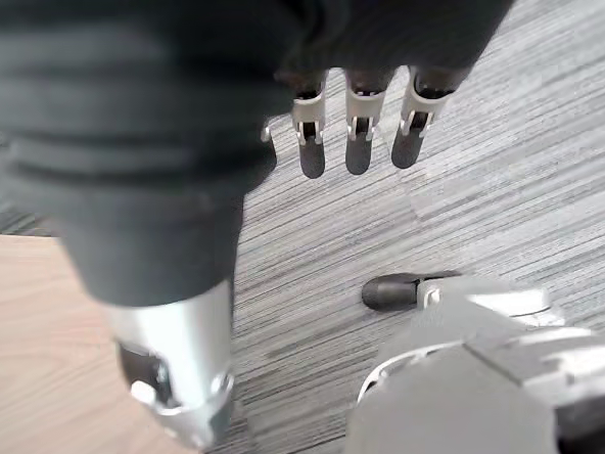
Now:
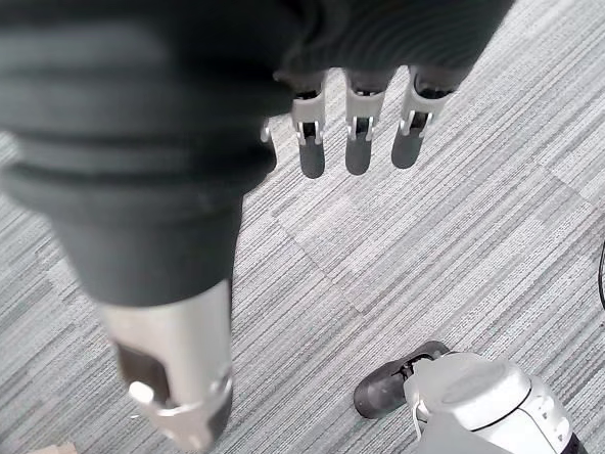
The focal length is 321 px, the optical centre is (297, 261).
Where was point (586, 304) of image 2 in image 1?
out of view
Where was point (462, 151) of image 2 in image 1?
[599, 82]
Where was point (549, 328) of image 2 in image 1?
[596, 293]
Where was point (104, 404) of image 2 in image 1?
hidden
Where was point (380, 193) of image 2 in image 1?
[490, 99]
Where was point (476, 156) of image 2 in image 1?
out of view
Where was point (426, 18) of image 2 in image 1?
on the gripper
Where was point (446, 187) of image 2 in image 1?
[563, 116]
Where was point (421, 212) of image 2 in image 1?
[525, 134]
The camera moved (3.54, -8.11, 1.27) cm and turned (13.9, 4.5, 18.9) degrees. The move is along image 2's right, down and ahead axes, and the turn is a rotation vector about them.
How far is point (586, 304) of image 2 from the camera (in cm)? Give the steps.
Same point in image 1: out of view, so can't triangulate
Estimated depth ≈ 51.5 cm
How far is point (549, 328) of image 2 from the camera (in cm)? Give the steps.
Same point in image 1: (596, 293)
Lens distortion: small
With the camera's turn undone = (596, 293) rotated by (-13.9, -4.5, -18.9) degrees = (564, 276)
Disparity in y = 276 - 328 = -52 px
Pixels from centre = 276 - 261 = 15 px
Depth = (focal length · move down - pixels from centre · move ahead) / disparity = (321 · (-8.11) - 15 · 1.27) / (-52) = (-2603.31 - 19.05) / (-52) = -2622.36 / (-52) = 50.4 cm
